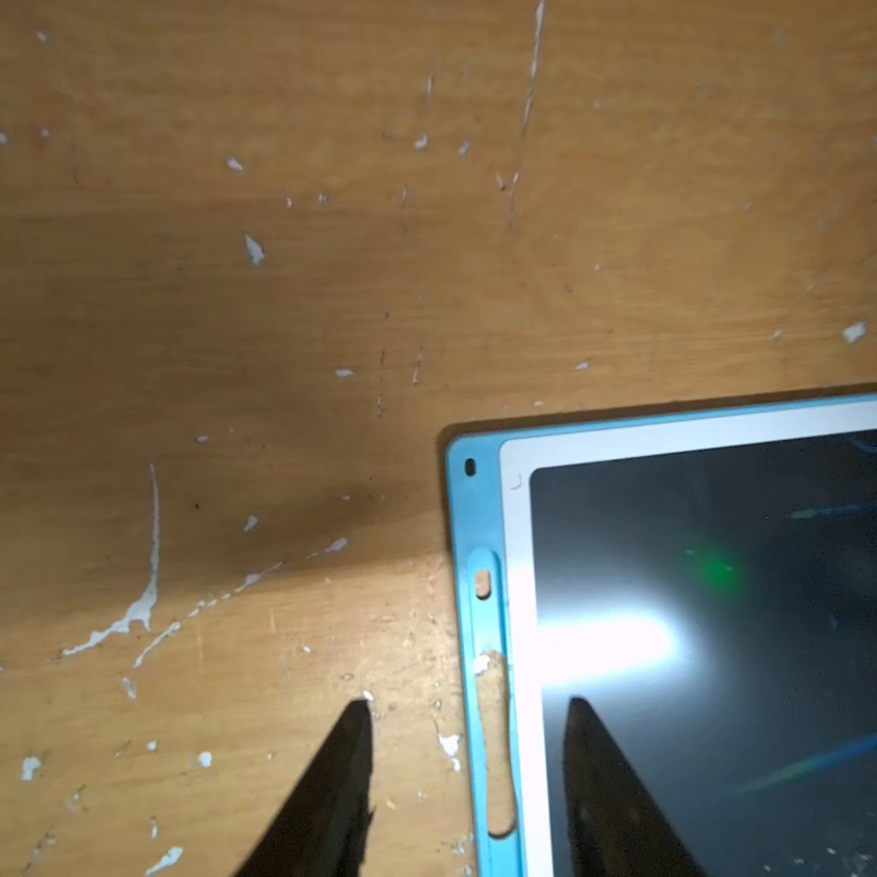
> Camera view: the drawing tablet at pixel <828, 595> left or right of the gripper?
Right!
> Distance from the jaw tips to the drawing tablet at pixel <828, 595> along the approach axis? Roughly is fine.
65 millimetres more.
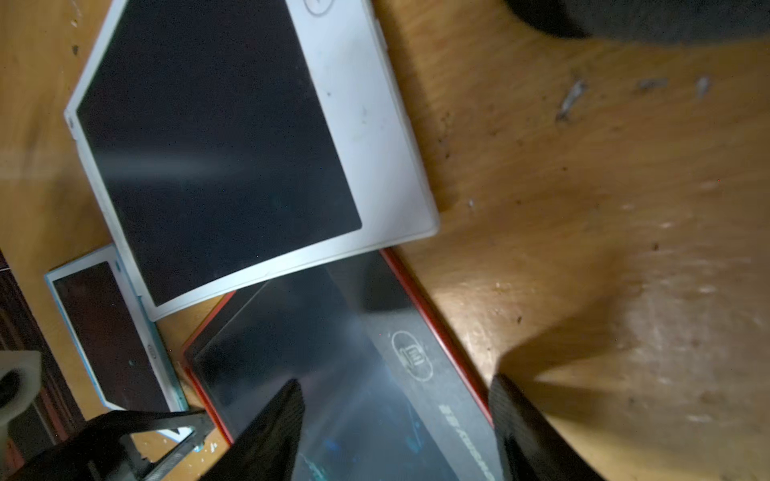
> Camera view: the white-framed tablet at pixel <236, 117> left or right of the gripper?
Left!
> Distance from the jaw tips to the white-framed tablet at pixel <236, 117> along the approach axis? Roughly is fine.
60 millimetres more.
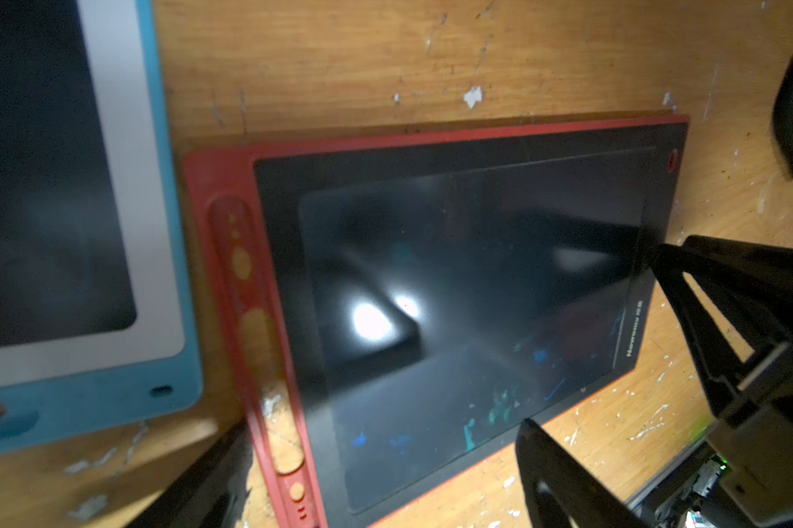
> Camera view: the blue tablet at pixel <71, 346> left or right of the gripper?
Left!
